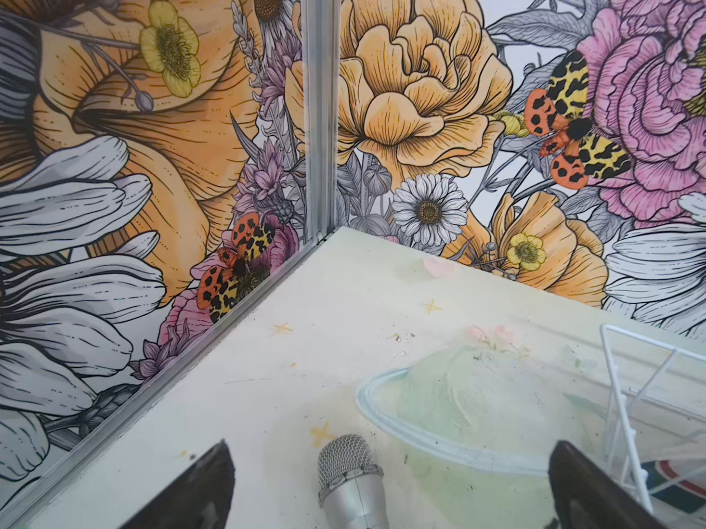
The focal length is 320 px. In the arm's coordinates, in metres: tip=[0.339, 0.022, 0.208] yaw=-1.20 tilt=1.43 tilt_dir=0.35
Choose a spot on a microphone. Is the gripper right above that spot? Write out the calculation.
Microphone: pixel (352, 490)
Where the gripper would land: below the picture
Gap right in the picture ≈ -0.005 m
Gap up in the picture ≈ 0.056 m
Picture right, in the arm's axes = (cos(yaw), sin(yaw)) = (cos(-1.20), sin(-1.20)) = (0.362, -0.932)
Picture up, in the arm's axes = (-sin(yaw), cos(yaw)) = (0.932, 0.362)
Move = gap right · picture right + gap up · picture up = -0.005 · (0.362, -0.932) + 0.056 · (0.932, 0.362) = (0.050, 0.025) m
Goal = tip + move = (0.339, 0.022) + (0.050, 0.025) = (0.389, 0.047) m
Length of the move = √(0.050² + 0.025²) = 0.056 m
Lined up (within 0.02 m)? 0.056 ≥ 0.02, so no
